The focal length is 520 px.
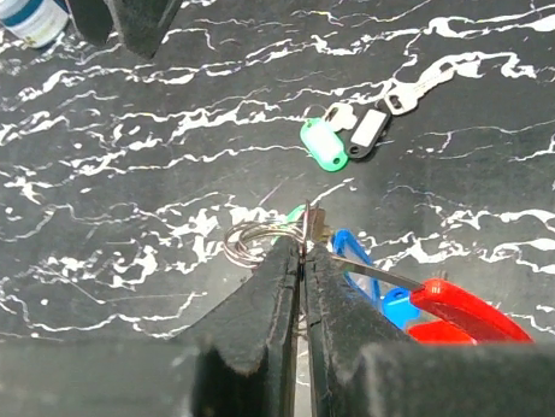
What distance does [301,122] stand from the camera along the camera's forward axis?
0.404 metres

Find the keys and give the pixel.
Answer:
[399,309]

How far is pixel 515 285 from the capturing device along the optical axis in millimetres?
285

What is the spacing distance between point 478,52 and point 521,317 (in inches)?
7.49

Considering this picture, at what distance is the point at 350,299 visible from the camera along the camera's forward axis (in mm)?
95

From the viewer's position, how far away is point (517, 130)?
1.058ft

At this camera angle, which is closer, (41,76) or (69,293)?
(69,293)

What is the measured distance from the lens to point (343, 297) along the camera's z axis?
0.314 ft

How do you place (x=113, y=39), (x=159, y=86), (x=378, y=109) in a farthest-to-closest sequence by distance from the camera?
(x=113, y=39), (x=159, y=86), (x=378, y=109)

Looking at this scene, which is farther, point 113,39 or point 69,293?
point 113,39

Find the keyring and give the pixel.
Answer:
(255, 233)

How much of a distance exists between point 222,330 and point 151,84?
0.462 metres

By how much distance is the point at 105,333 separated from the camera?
399mm

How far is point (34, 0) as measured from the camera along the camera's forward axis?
592 mm

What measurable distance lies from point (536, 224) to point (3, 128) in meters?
0.549

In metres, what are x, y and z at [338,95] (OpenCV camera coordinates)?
(0.048, -0.087, 0.399)

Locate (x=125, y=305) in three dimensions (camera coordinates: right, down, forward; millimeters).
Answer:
(-113, 72, 402)

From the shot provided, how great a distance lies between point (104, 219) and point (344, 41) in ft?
0.827

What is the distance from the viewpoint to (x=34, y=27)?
60.6cm
